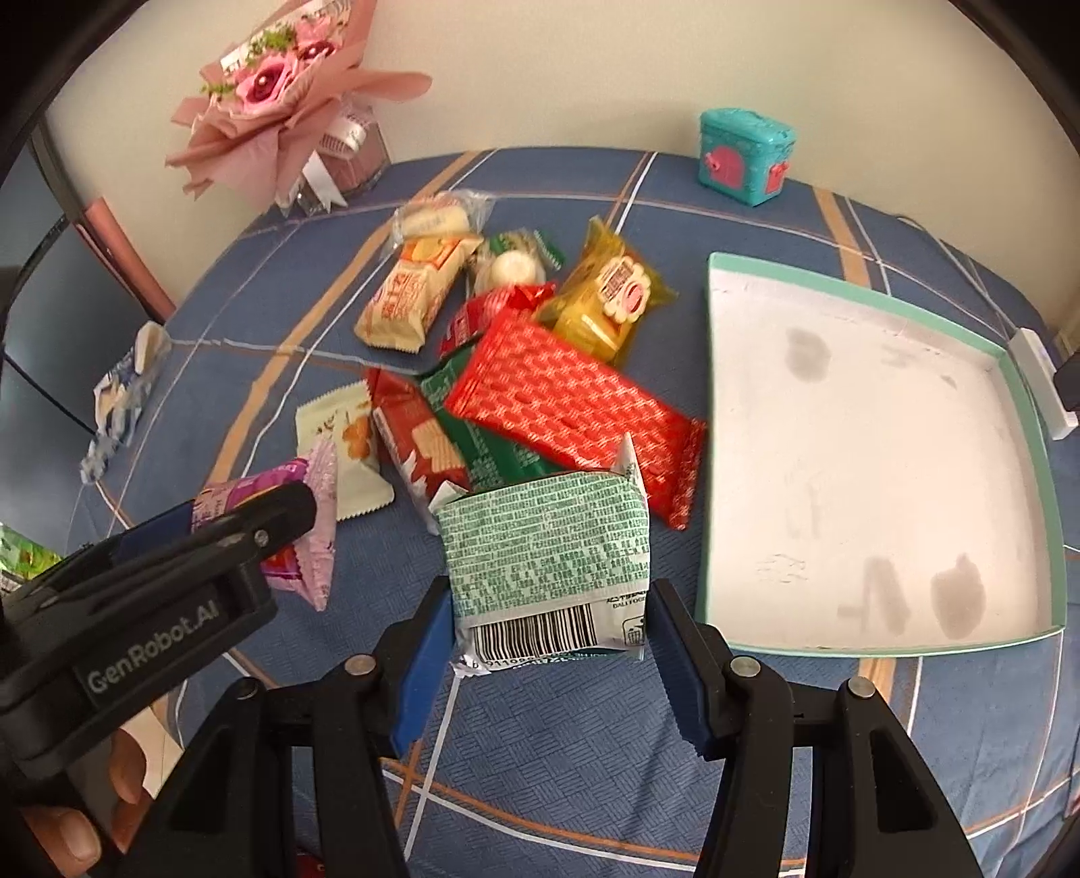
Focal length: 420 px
[request] Give me the direct distance from the mint-rimmed white box at pixel column 883, row 513 to the pink swiss-roll packet at pixel column 302, row 568. Measure in millimeters.
[reply] 274
[request] What's the grasp width for the green-printed white packet at pixel column 545, row 559, in millimeters?
[reply] 55
[request] In terms of distance to the camera, which is greater: the mint-rimmed white box or the pink swiss-roll packet at pixel column 302, row 568?
[reply] mint-rimmed white box
